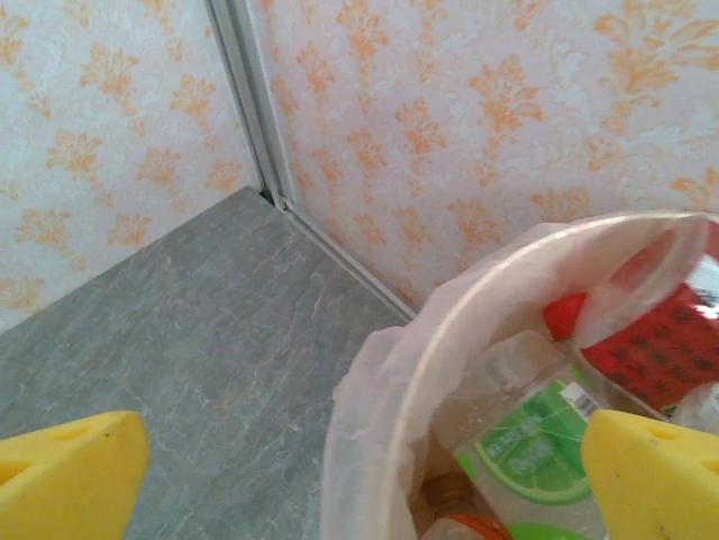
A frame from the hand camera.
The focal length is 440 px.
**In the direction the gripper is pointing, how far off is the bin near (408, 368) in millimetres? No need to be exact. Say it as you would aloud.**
fifty-seven millimetres

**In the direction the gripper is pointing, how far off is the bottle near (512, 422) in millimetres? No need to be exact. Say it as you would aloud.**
fifty-three millimetres

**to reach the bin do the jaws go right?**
yes

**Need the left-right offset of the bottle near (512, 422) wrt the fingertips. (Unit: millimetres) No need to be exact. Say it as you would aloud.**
fifty-five millimetres right

